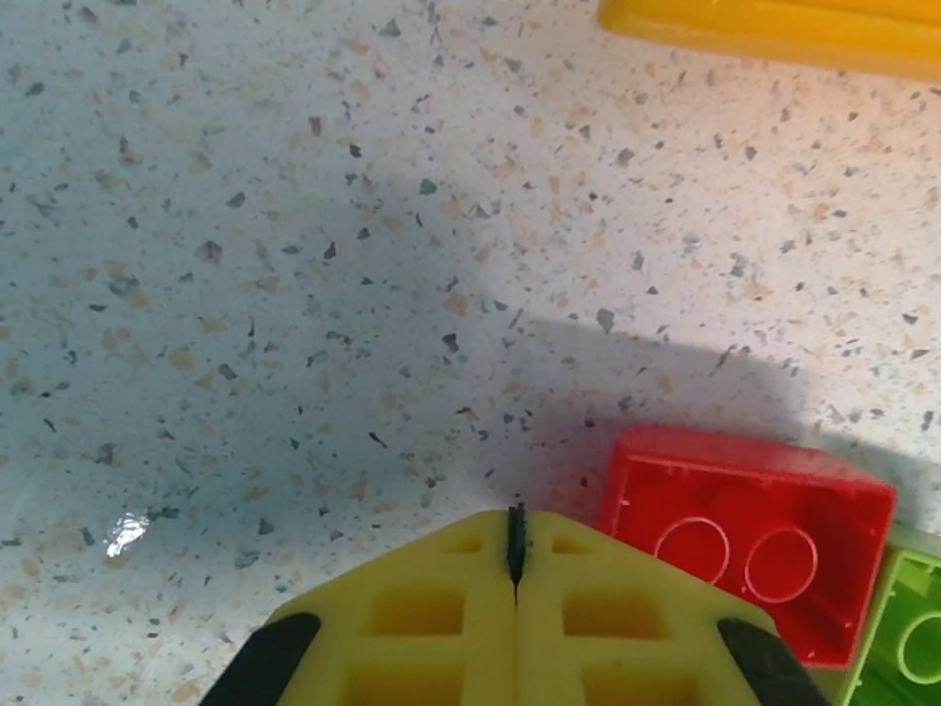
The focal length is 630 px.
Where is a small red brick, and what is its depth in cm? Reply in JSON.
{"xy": [749, 557], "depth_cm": 9.8}
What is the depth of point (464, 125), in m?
0.105
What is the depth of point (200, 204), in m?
0.099
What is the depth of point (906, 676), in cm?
10.6
